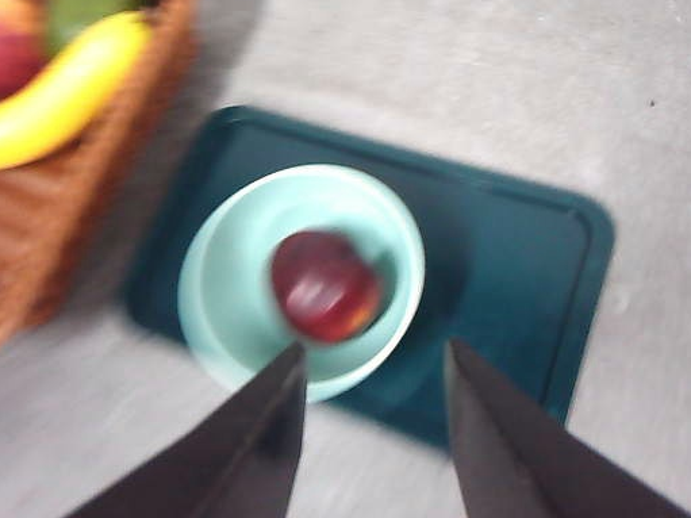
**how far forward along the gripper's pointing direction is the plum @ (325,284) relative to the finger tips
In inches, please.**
The fingertips would come level with the plum @ (325,284) after a forward move of 6.4 in.

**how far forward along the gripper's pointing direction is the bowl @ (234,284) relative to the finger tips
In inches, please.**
The fingertips would come level with the bowl @ (234,284) after a forward move of 7.6 in.

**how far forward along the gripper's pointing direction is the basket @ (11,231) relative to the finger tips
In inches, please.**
The fingertips would come level with the basket @ (11,231) after a forward move of 10.6 in.

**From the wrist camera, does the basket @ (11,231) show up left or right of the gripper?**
Relative to the gripper, the basket @ (11,231) is on the left.

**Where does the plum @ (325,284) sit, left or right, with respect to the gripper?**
Measured against the claw, the plum @ (325,284) lies left.

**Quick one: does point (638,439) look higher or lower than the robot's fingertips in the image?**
In the image, point (638,439) appears lower than the robot's fingertips.

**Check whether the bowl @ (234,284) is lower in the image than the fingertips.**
No.

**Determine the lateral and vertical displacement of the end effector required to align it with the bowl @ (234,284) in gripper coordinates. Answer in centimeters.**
The sideways and vertical offset from the gripper's axis to the bowl @ (234,284) is 7.6 cm left and 8.4 cm down.

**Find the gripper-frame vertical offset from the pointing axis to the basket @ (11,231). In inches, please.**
The up/down offset of the basket @ (11,231) from the tool axis, in gripper coordinates, is 3.3 in down.

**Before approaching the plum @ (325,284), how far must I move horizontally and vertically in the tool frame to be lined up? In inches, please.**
To center the plum @ (325,284) on the tool axis, the gripper moves 0.9 in left and 2.7 in down.

